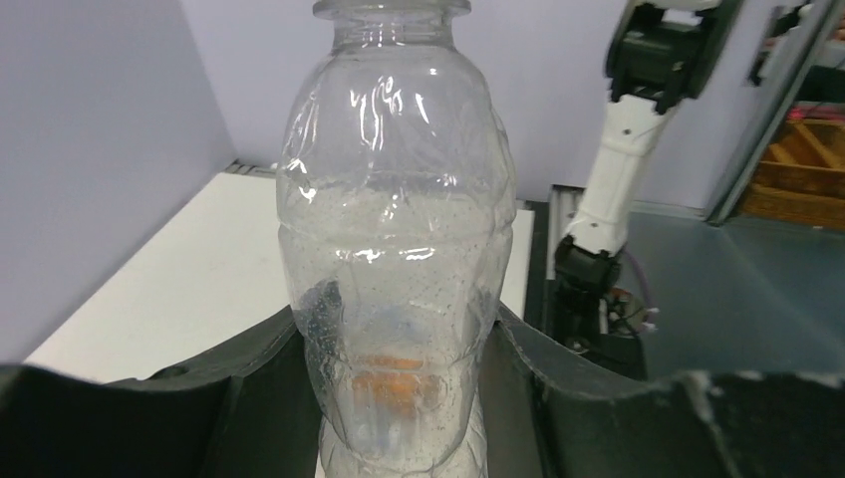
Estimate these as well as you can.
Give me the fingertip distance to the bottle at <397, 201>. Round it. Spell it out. eight centimetres
